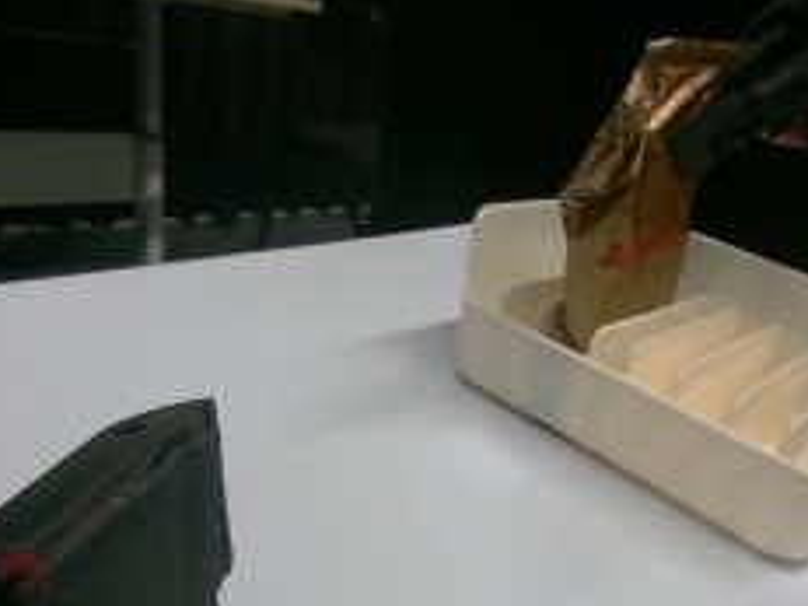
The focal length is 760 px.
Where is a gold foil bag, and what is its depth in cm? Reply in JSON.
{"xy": [627, 194], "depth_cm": 35.7}
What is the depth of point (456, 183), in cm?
147.1
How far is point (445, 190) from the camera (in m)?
1.50
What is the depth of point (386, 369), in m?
0.42
